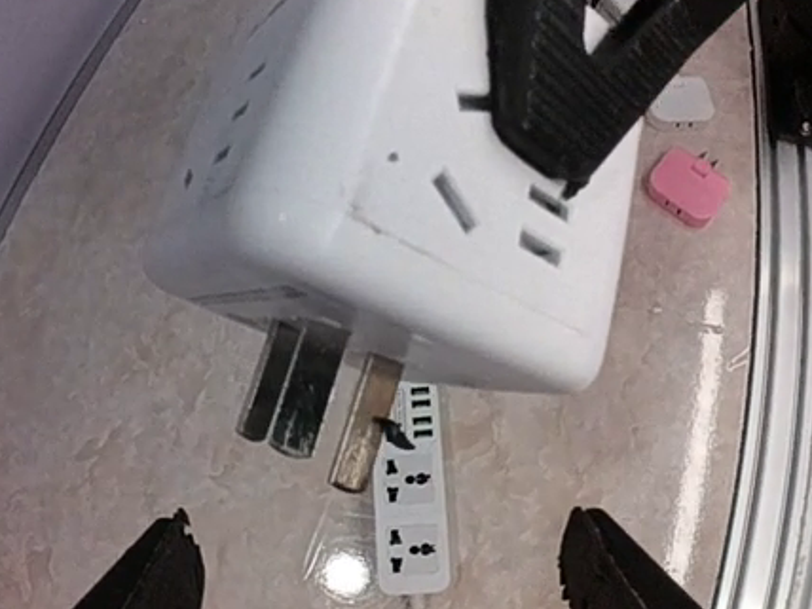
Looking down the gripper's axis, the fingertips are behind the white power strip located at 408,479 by 24.9 cm.
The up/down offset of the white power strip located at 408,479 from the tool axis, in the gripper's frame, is 26.6 cm down.
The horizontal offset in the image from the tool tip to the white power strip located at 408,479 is 2.6 cm to the right.
